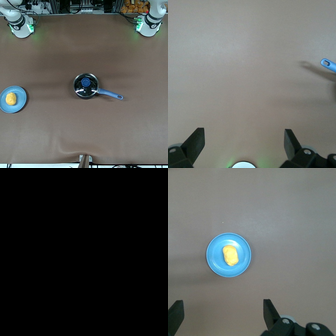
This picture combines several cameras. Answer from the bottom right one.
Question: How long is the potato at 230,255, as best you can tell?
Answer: At full length, the potato at 230,255 measures close to 90 millimetres.

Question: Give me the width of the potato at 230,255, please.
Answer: For the potato at 230,255, the width is 59 millimetres.

